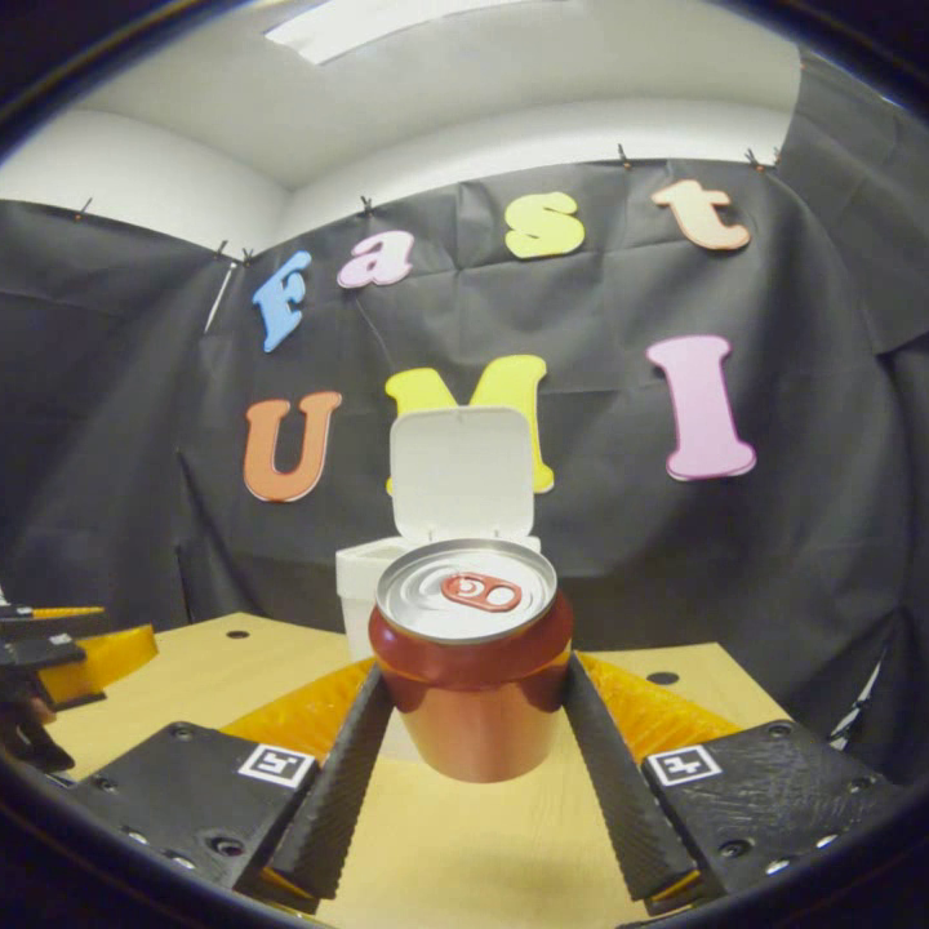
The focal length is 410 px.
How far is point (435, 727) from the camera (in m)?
0.110
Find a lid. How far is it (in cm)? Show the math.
Position in the image: (459, 447)
Edges: (391, 475), (532, 471)
Apparent size = √((532 - 391)² + (475 - 471)²) = 141 px
Actual size ≈ 19.0 cm
Distance = focal length · actual size / apparent size = 410 · 19.0 / 141 = 55.2 cm
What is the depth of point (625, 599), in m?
0.694
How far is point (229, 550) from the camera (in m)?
0.953
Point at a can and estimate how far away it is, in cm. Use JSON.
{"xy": [471, 617], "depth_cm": 10.6}
